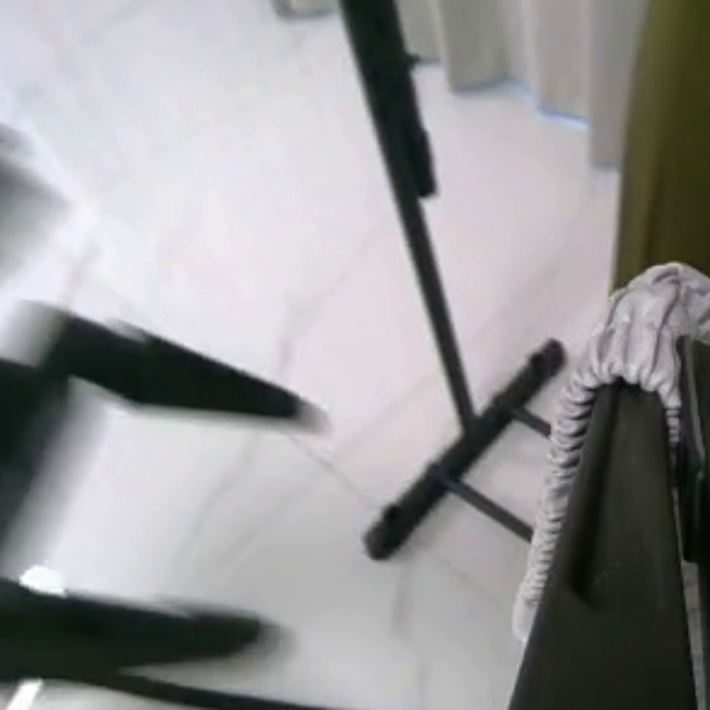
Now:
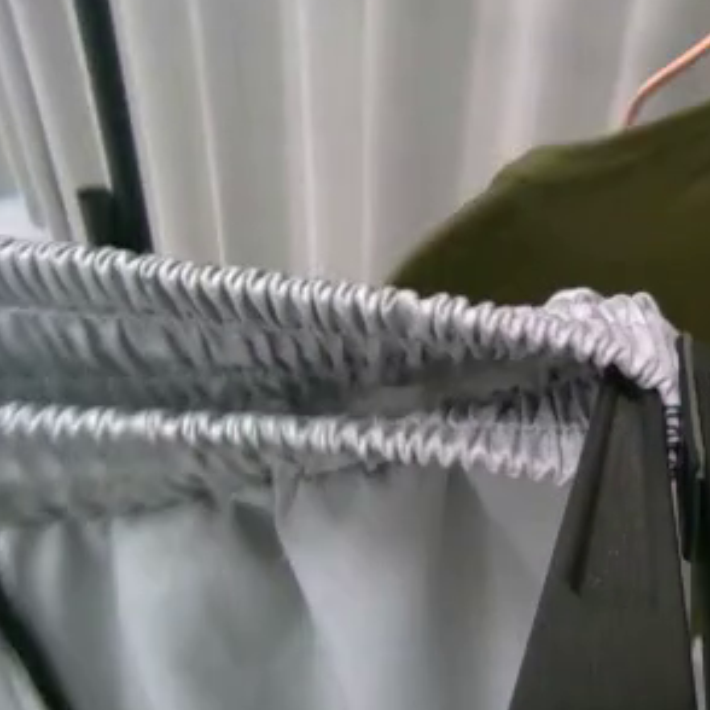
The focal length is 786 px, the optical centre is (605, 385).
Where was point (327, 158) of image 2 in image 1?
out of view
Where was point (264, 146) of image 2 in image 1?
out of view
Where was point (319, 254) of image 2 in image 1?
out of view
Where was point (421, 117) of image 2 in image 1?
out of view
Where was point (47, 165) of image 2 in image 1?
out of view
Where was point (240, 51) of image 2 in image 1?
out of view
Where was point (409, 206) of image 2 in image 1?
out of view
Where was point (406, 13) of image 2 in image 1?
out of view
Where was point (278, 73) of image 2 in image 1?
out of view
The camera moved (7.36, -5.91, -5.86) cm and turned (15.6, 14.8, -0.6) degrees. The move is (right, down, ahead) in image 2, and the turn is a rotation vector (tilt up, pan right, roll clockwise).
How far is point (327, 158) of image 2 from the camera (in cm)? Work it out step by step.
Same point in image 1: out of view, so can't triangulate
Depth ≈ 135.3 cm
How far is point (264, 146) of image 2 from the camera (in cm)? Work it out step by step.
Same point in image 1: out of view, so can't triangulate
Depth ≈ 143.7 cm
